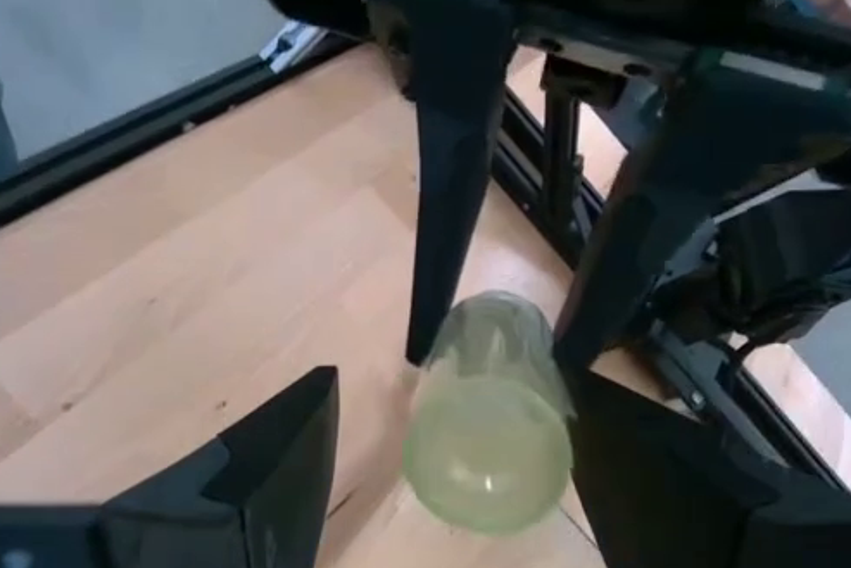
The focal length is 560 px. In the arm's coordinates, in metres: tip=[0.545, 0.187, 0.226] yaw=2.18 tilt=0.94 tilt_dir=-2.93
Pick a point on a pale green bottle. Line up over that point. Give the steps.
Pale green bottle: pixel (485, 446)
Going straight down, the gripper lands at: (440, 403)
Gap right in the picture ≈ -0.009 m (measured parallel to the ground, though from here the point appears right of the landing spot)
Gap up in the picture ≈ -0.015 m
Picture right, in the arm's axes = (cos(yaw), sin(yaw)) = (cos(2.18), sin(2.18)) = (-0.572, 0.820)
Picture up, in the arm's axes = (-sin(yaw), cos(yaw)) = (-0.820, -0.572)
Move = gap right * picture right + gap up * picture up = -0.009 * (-0.572, 0.820) + (-0.015) * (-0.820, -0.572) = (0.017, 0.001) m
Target = tip + move = (0.545, 0.187) + (0.017, 0.001) = (0.562, 0.188) m
Distance to move = sqrt(0.017^2 + 0.001^2) = 0.017 m
Lined up before the move (within 0.02 m)? 0.017 < 0.02, so yes
